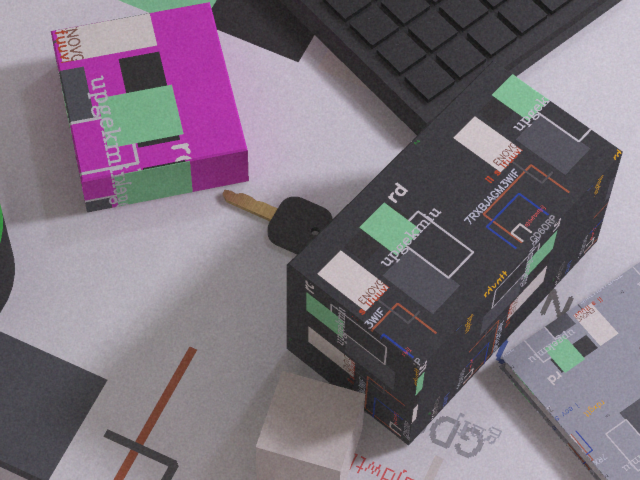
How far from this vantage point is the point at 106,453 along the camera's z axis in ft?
2.551

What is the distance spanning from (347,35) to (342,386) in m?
0.173

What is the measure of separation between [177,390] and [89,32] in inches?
6.71

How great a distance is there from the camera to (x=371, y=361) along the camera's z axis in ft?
2.442

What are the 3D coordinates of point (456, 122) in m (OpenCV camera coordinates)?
(0.055, -0.048, 0.769)

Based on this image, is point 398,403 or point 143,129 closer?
point 398,403

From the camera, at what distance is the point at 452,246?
0.741m

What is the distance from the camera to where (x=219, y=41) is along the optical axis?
846mm

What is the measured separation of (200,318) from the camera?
80.8 cm

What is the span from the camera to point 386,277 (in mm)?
734

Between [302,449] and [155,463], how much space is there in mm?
70

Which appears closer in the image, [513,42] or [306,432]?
[306,432]

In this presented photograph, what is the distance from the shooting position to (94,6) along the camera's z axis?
888 millimetres

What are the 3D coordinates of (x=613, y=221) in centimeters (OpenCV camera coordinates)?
(12.9, -0.8, 83.5)

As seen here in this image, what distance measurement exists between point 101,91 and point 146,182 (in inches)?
1.82

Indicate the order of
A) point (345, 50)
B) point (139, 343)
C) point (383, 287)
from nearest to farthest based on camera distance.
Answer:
point (383, 287) < point (139, 343) < point (345, 50)

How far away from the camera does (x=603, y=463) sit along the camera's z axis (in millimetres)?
767
